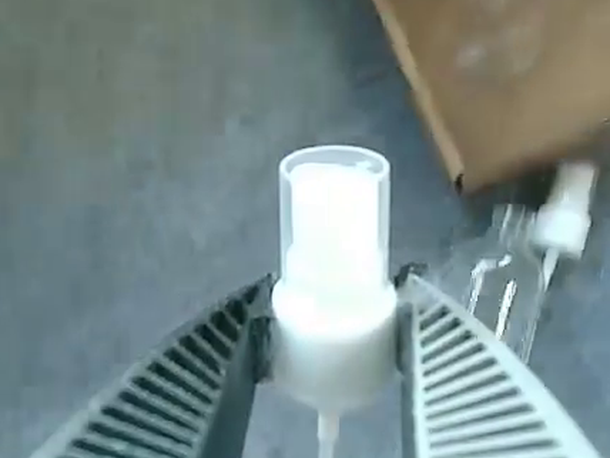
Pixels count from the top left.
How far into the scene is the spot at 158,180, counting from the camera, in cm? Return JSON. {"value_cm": 35.4}
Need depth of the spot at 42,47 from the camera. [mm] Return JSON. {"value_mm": 385}
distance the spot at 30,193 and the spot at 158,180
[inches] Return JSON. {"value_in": 3.2}
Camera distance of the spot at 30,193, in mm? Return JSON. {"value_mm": 373}
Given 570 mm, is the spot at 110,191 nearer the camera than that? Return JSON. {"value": true}
